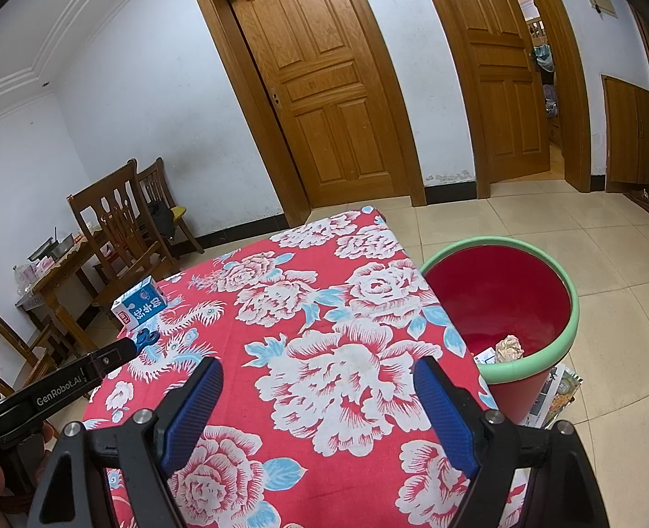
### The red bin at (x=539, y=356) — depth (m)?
0.197 metres

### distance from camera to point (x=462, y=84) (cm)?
121.9 centimetres

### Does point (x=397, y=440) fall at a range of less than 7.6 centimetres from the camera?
no

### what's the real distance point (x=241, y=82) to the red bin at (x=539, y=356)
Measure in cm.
193.9 centimetres

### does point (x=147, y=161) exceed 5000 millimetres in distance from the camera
no

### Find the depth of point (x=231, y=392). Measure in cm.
26.9 centimetres

